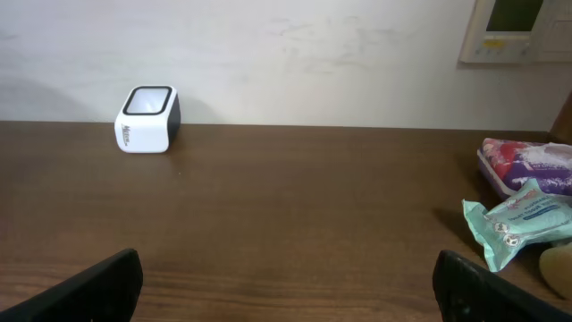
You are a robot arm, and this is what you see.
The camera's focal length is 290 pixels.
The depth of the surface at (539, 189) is 34.0 cm.
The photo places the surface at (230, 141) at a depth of 55.9 cm.
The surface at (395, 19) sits 51.4 cm from the camera.
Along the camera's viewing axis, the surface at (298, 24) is 53.2 cm out.
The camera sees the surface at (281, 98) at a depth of 60.3 cm.
